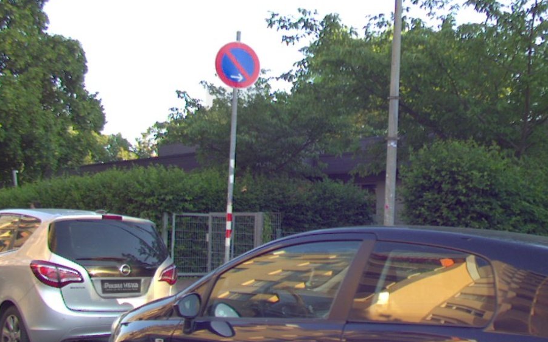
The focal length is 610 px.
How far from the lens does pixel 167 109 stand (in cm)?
1632

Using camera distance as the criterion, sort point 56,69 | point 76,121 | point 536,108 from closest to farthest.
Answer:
point 536,108, point 56,69, point 76,121

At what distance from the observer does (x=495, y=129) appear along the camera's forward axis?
1060 cm

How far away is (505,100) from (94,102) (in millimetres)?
24345

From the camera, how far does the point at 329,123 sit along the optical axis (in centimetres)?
1639

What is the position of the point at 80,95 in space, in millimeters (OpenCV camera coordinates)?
(-9432, -3576, 30886)

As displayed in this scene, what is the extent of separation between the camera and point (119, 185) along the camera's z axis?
14986 mm

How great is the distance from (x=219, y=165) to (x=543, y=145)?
31.7 ft

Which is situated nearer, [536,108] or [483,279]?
[483,279]

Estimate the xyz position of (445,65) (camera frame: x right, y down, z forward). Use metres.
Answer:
(2.78, -1.65, 9.72)

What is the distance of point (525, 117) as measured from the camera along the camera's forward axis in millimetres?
10716

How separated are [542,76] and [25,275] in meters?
8.26

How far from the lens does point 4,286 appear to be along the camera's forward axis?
6.15m

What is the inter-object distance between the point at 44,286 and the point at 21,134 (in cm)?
1893

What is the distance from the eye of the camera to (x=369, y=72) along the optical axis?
11.3 meters

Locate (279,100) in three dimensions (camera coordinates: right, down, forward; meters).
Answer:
(0.19, -1.92, 17.13)

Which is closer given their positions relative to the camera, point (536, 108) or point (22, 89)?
point (536, 108)

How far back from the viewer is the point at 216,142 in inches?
651

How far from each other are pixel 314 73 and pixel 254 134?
2859 millimetres

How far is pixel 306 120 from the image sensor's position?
52.6 ft

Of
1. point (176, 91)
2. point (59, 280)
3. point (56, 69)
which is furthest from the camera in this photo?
point (56, 69)

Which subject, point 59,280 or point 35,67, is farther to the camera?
point 35,67

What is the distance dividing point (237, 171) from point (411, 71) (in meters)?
7.28
